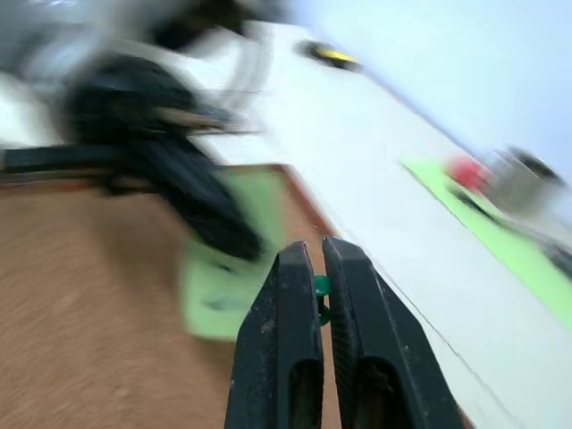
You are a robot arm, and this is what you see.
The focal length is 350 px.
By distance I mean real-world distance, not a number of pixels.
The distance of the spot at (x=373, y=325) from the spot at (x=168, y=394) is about 164 mm.
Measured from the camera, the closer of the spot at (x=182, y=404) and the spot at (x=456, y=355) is the spot at (x=182, y=404).
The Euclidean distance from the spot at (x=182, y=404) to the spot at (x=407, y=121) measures 616 mm.
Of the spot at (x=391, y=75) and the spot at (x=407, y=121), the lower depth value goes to the spot at (x=407, y=121).
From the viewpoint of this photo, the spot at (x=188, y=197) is 144 mm away.
